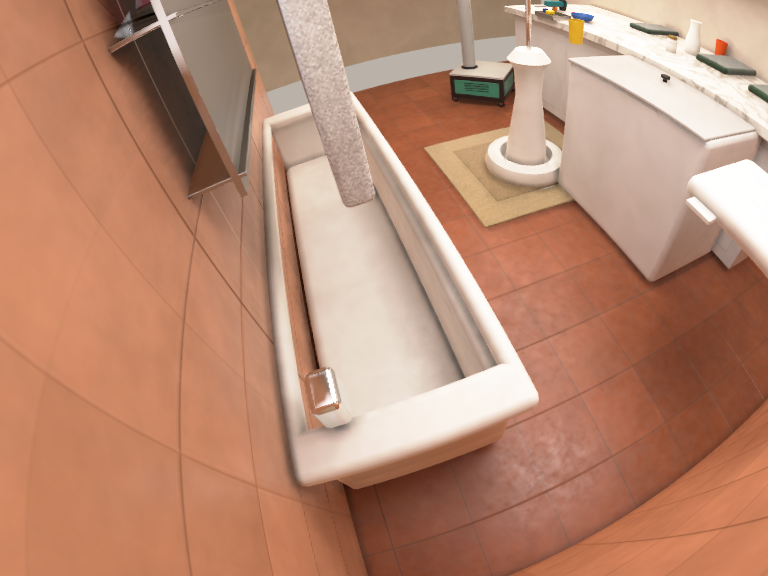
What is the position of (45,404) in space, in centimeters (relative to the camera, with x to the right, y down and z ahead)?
(-33.3, 11.5, 24.5)

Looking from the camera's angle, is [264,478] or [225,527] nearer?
[225,527]

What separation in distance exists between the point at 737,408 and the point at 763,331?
0.55m

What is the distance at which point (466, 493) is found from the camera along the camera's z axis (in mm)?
1203

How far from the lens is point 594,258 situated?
1756 millimetres

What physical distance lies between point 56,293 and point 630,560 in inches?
40.18

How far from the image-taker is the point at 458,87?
2.99m

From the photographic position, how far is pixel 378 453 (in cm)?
84.5

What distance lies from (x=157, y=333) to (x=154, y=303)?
0.172ft

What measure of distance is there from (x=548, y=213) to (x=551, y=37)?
153.1 cm

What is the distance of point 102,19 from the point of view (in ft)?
1.47

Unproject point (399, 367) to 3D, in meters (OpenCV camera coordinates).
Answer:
(0.060, 0.307, 1.414)

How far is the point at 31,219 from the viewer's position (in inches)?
11.09

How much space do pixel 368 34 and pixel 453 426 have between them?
198.07 inches

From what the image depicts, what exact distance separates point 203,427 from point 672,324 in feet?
6.28

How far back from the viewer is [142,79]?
24.66 inches

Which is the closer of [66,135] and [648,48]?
[66,135]

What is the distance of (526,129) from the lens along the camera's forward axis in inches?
79.08

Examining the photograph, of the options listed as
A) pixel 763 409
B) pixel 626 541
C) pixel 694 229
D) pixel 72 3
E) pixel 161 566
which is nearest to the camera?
pixel 161 566

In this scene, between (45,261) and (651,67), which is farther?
(651,67)

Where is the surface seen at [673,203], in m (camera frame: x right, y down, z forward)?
(1.257, -0.367, 1.244)

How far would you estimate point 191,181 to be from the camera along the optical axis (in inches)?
32.57

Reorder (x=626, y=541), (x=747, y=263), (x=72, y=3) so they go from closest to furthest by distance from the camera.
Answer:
1. (x=72, y=3)
2. (x=626, y=541)
3. (x=747, y=263)
